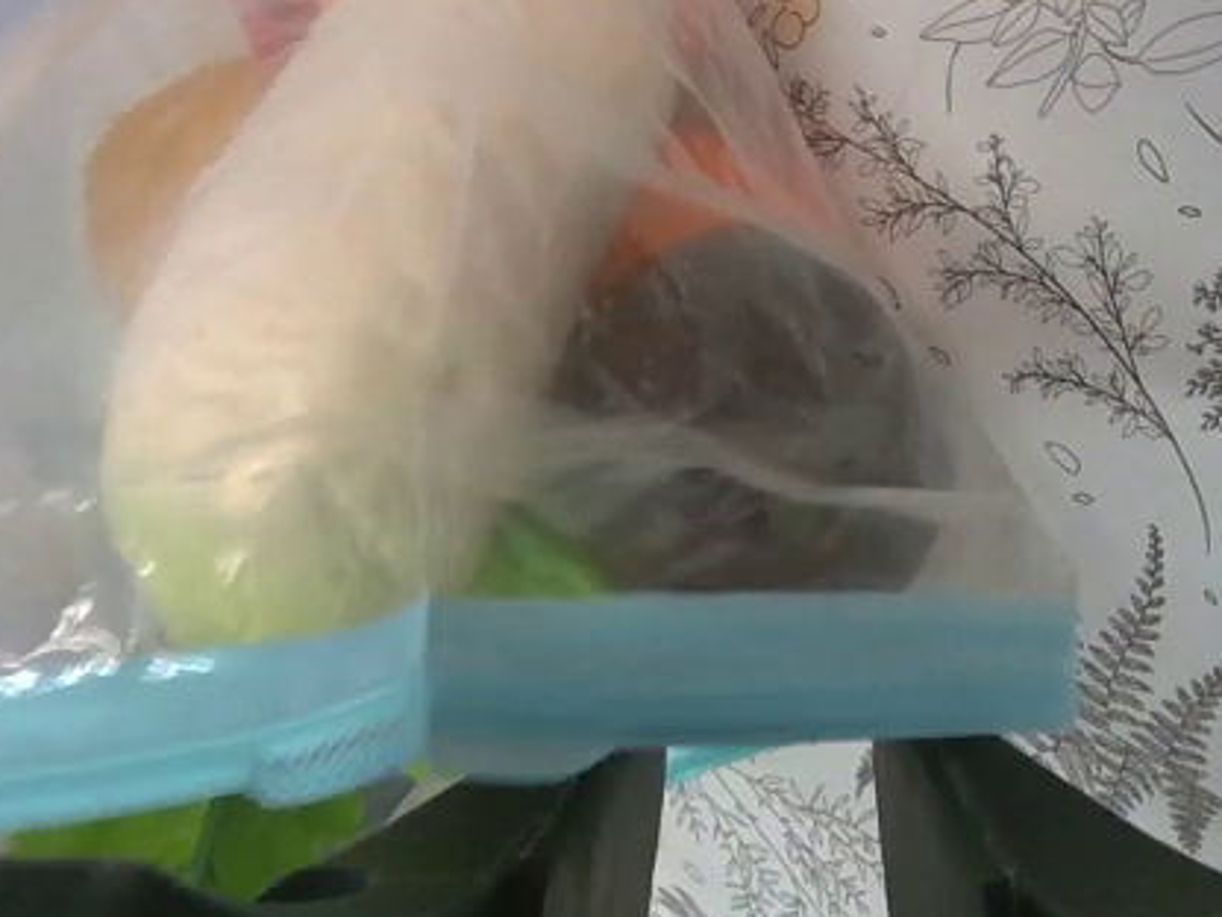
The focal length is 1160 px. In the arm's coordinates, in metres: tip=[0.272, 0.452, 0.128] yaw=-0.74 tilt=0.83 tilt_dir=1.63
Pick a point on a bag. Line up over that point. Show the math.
Bag: at (377, 365)
Going straight down, the gripper lands at: (1109, 482)
Error right in the image ~ -0.037 m
Error up in the image ~ 0.041 m
Image right, in the arm's axes = (cos(yaw), sin(yaw)) = (cos(-0.74), sin(-0.74)) = (0.738, -0.674)
Image up, in the arm's axes = (-sin(yaw), cos(yaw)) = (0.674, 0.738)
Move = error right * image right + error up * image up = -0.037 * (0.738, -0.674) + 0.041 * (0.674, 0.738) = (0.000, 0.055) m
Goal = tip + move = (0.272, 0.452) + (0.000, 0.055) = (0.272, 0.507) m
Length of the move = sqrt(0.000**2 + 0.055**2) = 0.055 m
Lined up before the move (within 0.02 m)? 0.055 >= 0.02, so no
